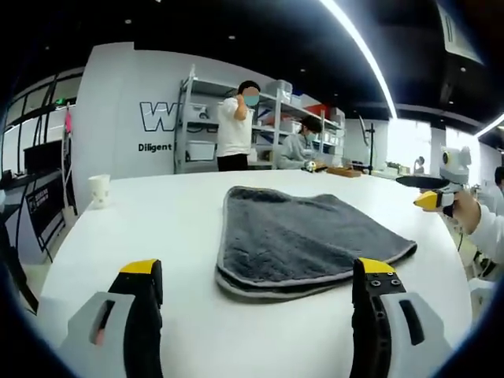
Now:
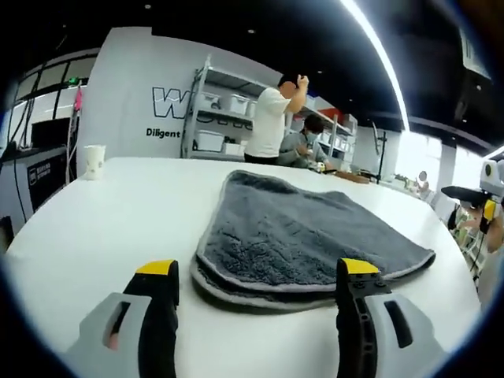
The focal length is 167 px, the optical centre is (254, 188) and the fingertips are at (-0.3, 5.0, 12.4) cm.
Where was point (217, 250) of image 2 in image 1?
[233, 261]
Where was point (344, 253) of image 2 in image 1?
[330, 253]
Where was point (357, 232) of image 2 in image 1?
[346, 232]
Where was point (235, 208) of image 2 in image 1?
[239, 223]
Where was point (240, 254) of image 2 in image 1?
[250, 263]
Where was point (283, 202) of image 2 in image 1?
[278, 212]
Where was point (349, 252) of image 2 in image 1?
[333, 251]
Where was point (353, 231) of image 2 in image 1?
[341, 231]
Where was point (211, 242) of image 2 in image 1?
[226, 257]
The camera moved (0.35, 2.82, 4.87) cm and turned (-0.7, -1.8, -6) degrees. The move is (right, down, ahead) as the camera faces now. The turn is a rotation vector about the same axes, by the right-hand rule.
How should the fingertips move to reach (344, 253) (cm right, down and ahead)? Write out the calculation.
In image 1: (330, 253)
Lens distortion: too large to triangulate
Depth by eye ≈ 14.8 cm
Right of the camera ≈ 9.5 cm
Down from the camera ≈ 7.0 cm
From the fingertips = (right, down, depth) − fingertips = (9.5, 7.0, 14.8) − (-0.3, 5.0, 12.4) = (9.8, 2.0, 2.4) cm
Between the fingers? no
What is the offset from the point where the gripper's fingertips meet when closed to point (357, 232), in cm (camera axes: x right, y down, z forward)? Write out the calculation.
In image 1: (346, 232)
Lens distortion: too large to triangulate
Depth by eye ≈ 23.2 cm
Right of the camera ≈ 17.2 cm
Down from the camera ≈ 7.4 cm
From the fingertips = (right, down, depth) − fingertips = (17.2, 7.4, 23.2) − (-0.3, 5.0, 12.4) = (17.5, 2.4, 10.8) cm
Between the fingers? no
